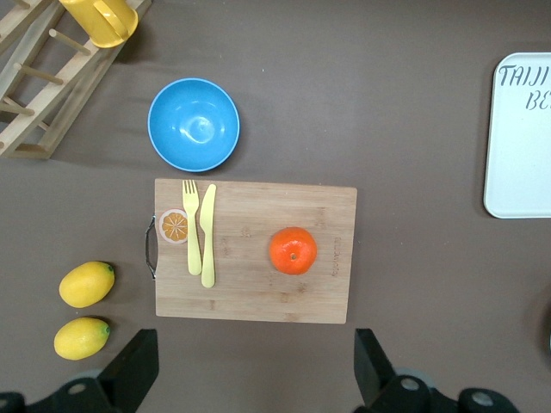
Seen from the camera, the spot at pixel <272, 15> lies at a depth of 51.5 centimetres.
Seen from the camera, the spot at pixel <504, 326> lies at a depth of 59.4 centimetres.
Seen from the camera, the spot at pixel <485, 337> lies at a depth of 59.6 centimetres.
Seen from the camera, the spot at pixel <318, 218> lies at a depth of 54.9 centimetres.
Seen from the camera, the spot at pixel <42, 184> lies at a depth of 54.6 centimetres.
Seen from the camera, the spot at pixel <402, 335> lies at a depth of 59.3 centimetres.
